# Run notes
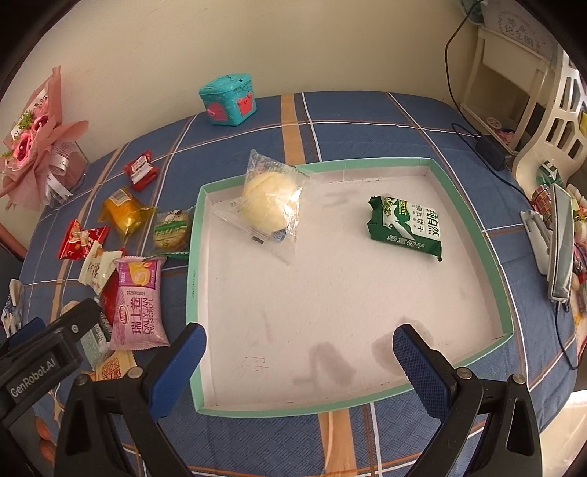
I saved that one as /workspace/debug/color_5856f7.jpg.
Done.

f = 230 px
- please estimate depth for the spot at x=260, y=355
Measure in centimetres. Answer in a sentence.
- Seen from the camera, the spot at x=260, y=355 lies at a depth of 17.9 cm.
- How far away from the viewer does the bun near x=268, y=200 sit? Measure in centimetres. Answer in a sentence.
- The bun near x=268, y=200 appears at a camera distance of 19.6 cm.
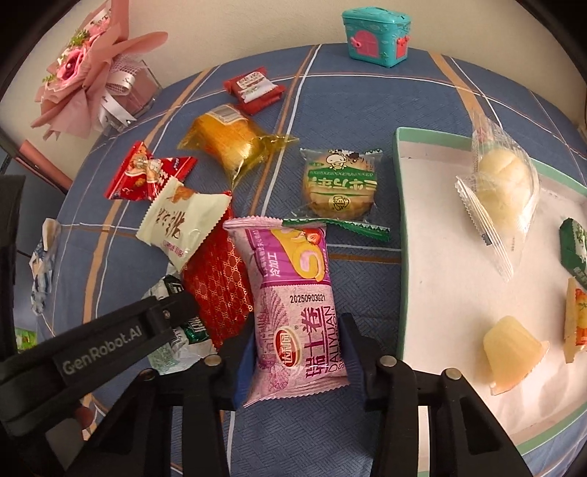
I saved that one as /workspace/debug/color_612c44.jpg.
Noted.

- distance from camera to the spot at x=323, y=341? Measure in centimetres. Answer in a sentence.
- In camera coordinates, the spot at x=323, y=341 has a depth of 10.1 cm.
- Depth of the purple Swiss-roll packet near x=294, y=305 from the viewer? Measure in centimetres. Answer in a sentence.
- Measured from the camera, the purple Swiss-roll packet near x=294, y=305 is 10.3 cm away.
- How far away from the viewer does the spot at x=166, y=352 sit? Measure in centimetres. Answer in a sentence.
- The spot at x=166, y=352 lies at roughly 11.9 cm from the camera.
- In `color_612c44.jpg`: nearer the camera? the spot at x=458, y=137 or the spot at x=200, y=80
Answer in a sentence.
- In the depth comparison of the spot at x=458, y=137 and the spot at x=200, y=80, the closer one is the spot at x=458, y=137.
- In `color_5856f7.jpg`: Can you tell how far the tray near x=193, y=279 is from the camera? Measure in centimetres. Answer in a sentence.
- From the lens, the tray near x=193, y=279 is about 18.8 cm away.
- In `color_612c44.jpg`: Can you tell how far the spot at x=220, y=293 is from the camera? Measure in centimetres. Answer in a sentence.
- The spot at x=220, y=293 is at a depth of 14.6 cm.
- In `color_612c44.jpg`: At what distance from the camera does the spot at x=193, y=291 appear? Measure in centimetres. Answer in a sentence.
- Looking through the camera, the spot at x=193, y=291 is about 15.0 cm away.
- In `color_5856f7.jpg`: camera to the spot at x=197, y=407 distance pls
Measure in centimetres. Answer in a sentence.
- The estimated depth of the spot at x=197, y=407 from the camera is 13.4 cm.
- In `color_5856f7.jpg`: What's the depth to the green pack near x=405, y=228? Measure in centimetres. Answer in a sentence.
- The image puts the green pack near x=405, y=228 at a depth of 19.1 cm.
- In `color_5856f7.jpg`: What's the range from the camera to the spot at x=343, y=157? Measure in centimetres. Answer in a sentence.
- The image puts the spot at x=343, y=157 at a depth of 27.8 cm.
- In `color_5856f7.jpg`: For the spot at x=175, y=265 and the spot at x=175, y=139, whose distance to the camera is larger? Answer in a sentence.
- Of the spot at x=175, y=265 and the spot at x=175, y=139, the one sitting further away is the spot at x=175, y=139.
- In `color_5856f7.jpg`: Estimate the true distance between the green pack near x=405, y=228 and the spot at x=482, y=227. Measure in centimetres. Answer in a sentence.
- The segment joining the green pack near x=405, y=228 and the spot at x=482, y=227 has a length of 14.4 cm.
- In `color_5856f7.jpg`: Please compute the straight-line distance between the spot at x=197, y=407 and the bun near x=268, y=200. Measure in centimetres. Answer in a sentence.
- Measured point to point, the spot at x=197, y=407 and the bun near x=268, y=200 are 18.5 cm apart.
